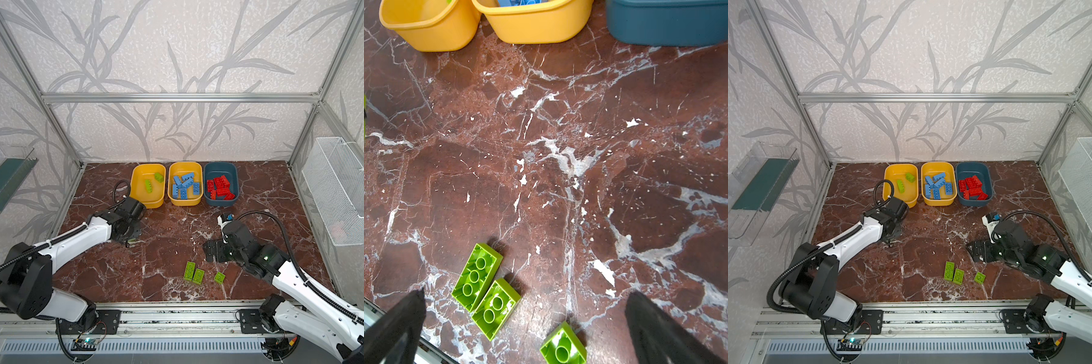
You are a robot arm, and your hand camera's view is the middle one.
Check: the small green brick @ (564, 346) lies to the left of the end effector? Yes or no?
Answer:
No
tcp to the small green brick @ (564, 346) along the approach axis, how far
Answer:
4.6 centimeters
